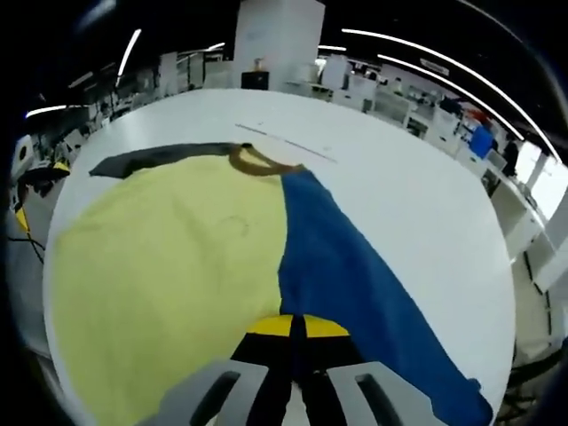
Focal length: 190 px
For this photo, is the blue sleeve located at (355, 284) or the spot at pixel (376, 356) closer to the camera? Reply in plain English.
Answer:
For the blue sleeve located at (355, 284) versus the spot at pixel (376, 356), closer to the camera is the spot at pixel (376, 356).
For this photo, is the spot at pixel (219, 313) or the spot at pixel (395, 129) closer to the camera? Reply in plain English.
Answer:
For the spot at pixel (219, 313) versus the spot at pixel (395, 129), closer to the camera is the spot at pixel (219, 313).
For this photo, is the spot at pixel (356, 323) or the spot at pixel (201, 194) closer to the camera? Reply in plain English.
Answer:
For the spot at pixel (356, 323) versus the spot at pixel (201, 194), closer to the camera is the spot at pixel (356, 323).
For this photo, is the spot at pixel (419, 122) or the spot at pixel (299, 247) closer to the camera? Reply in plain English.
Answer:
For the spot at pixel (419, 122) versus the spot at pixel (299, 247), closer to the camera is the spot at pixel (299, 247).
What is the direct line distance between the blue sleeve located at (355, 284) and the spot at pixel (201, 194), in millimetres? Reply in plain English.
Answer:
The distance from the blue sleeve located at (355, 284) to the spot at pixel (201, 194) is 201 millimetres.
